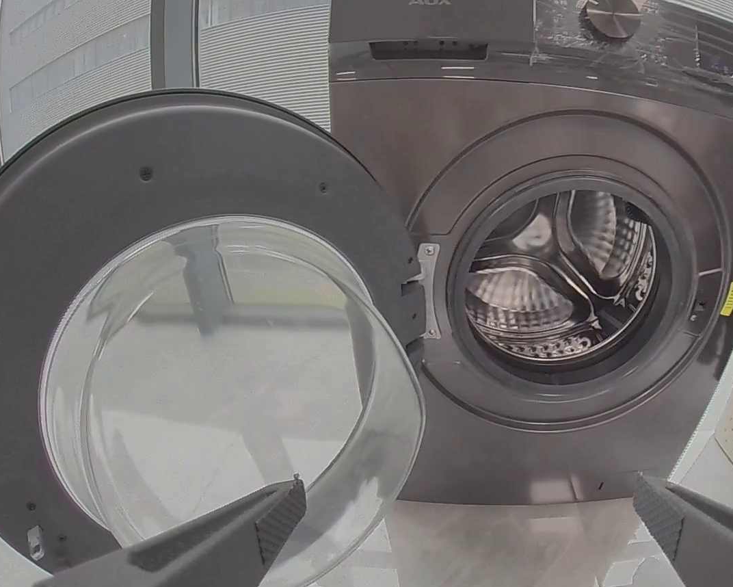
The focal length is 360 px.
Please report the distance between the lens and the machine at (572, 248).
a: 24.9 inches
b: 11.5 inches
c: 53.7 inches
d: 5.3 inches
a
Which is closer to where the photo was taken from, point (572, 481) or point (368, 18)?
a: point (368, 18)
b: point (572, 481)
a
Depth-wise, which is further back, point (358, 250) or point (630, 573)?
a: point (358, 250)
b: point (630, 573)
b
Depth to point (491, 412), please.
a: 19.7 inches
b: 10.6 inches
a
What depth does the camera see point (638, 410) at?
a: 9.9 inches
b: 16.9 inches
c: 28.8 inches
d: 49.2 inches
b
